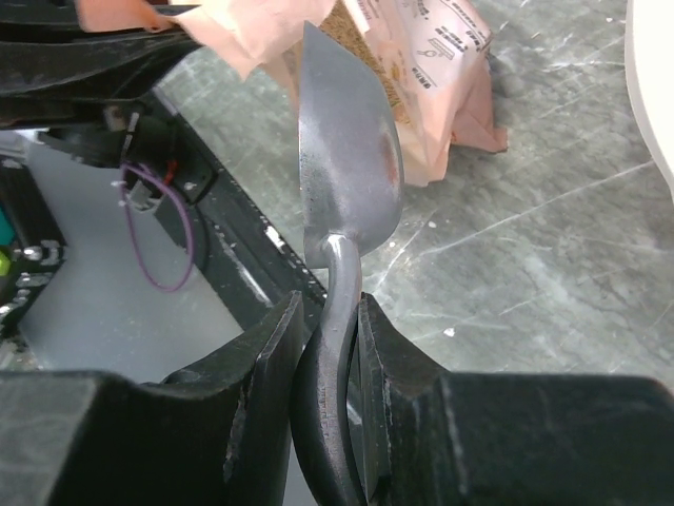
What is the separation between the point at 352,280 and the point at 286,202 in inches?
14.14

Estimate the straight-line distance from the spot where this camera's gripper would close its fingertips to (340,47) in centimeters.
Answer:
9.8

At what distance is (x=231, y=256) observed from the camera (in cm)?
51.5

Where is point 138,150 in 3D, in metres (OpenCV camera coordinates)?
(-0.252, -0.123, 0.502)

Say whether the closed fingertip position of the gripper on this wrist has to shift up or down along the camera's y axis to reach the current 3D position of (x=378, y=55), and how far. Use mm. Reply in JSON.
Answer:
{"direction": "up", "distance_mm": 138}

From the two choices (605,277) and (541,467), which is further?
(605,277)

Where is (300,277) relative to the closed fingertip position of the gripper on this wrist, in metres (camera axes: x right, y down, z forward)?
(-0.045, 0.012, 0.326)

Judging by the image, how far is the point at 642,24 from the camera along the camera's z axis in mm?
244

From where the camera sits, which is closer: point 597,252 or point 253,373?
point 253,373

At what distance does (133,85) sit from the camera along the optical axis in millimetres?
258

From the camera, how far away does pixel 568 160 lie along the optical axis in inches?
14.13

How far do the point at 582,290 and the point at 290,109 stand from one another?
35.9 centimetres

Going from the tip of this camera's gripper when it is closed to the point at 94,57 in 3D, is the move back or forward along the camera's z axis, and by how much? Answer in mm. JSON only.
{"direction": "forward", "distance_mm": 66}

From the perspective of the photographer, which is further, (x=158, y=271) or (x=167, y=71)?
(x=158, y=271)

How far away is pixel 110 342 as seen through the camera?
0.62 meters

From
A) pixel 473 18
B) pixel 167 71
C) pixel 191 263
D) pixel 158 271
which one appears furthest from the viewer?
pixel 158 271

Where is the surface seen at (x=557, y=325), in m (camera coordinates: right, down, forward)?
(0.188, 0.065, 0.363)

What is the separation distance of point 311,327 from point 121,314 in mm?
321

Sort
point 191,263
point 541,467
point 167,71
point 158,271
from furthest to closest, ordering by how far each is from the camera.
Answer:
point 158,271, point 191,263, point 167,71, point 541,467

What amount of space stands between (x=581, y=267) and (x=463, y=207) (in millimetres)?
115

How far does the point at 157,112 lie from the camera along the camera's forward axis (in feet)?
1.86

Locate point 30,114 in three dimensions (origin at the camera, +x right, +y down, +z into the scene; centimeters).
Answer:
(-16.7, -7.2, 21.7)

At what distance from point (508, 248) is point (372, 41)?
8.88 inches

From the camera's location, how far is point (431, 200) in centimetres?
41.1

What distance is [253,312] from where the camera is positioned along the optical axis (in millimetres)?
499

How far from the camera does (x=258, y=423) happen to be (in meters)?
0.08

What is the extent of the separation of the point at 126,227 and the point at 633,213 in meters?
0.61
